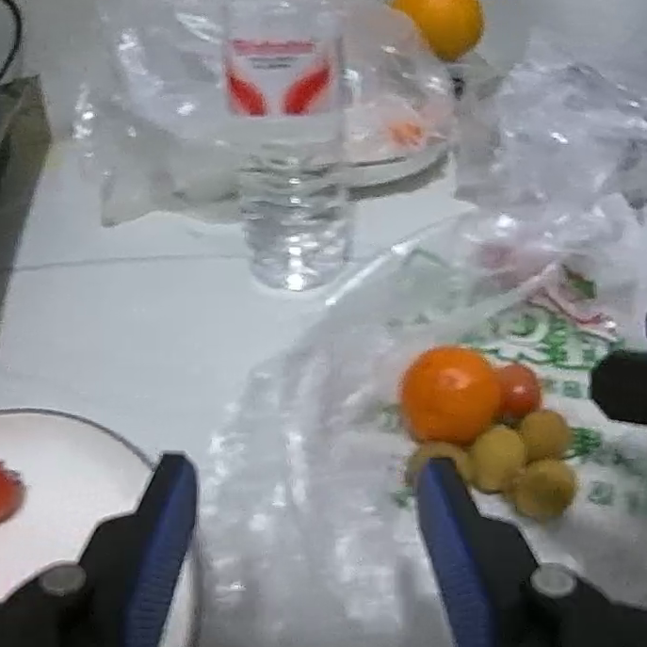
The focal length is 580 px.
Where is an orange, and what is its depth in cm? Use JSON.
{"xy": [449, 387], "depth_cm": 23.1}
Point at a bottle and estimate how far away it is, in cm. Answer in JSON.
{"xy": [283, 35], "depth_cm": 25.1}
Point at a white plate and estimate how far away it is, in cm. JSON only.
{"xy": [83, 477], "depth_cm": 22.7}
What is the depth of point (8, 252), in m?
0.401
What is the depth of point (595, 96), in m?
0.275
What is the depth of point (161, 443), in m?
0.262
